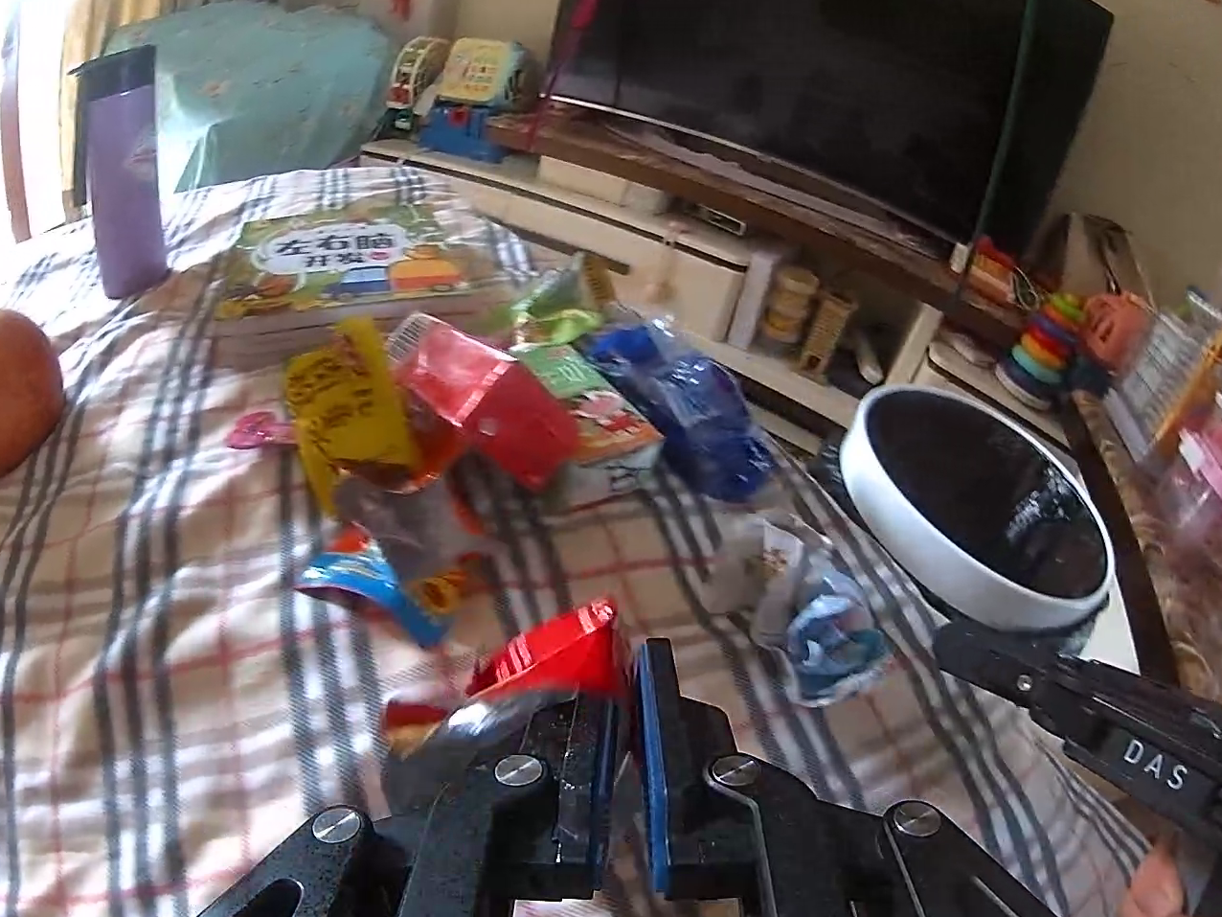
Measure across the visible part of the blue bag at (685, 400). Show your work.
Physical span ≈ 10.1 cm
Opposite edges: (626, 323), (756, 494)
Apparent span = sqrt((756 - 626)^2 + (494 - 323)^2) = 215 px
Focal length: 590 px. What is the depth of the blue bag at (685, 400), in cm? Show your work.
Depth = focal length * physical span / apparent span = 590 * 10.1 / 215 = 27.7 cm
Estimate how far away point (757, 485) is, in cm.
27.5
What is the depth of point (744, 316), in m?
1.183
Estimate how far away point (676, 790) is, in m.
0.074
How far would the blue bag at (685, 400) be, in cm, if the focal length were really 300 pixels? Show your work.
Depth = focal length * physical span / apparent span = 300 * 10.1 / 215 = 14.1 cm
